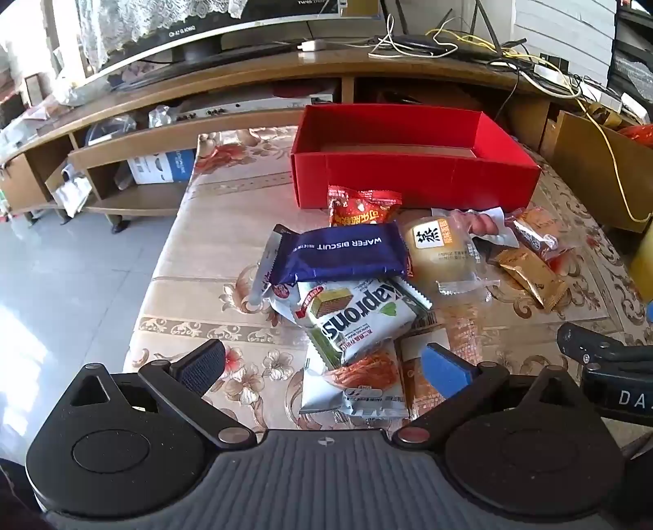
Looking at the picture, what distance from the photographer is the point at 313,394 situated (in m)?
0.180

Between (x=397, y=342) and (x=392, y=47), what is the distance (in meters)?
0.644

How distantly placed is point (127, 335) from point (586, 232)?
855 millimetres

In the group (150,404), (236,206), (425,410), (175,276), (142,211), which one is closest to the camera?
(150,404)

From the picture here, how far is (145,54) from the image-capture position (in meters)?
0.527

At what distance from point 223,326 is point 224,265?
7.1 centimetres

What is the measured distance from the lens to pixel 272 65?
416 millimetres

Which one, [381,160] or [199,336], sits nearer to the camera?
[199,336]

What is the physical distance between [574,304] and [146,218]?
1.019 meters

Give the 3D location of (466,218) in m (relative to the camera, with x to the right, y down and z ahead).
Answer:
(0.148, -0.060, 0.295)

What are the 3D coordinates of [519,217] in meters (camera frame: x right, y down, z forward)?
(0.219, -0.064, 0.291)

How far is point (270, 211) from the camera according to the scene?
1.111 feet

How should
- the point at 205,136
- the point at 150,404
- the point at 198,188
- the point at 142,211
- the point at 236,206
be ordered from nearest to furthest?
1. the point at 150,404
2. the point at 236,206
3. the point at 198,188
4. the point at 205,136
5. the point at 142,211

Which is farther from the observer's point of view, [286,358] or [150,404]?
[286,358]

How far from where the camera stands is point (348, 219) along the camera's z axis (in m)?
0.292

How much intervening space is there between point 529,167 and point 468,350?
0.231 meters

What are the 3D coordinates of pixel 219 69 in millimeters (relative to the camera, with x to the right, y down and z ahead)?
(-204, -393, 463)

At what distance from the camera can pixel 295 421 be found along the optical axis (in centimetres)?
18.9

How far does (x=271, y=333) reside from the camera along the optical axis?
0.234 meters

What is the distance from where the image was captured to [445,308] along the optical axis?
0.216 m

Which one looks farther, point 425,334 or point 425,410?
point 425,334

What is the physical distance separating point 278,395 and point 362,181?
0.221 metres

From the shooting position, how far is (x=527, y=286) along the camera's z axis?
0.247 m
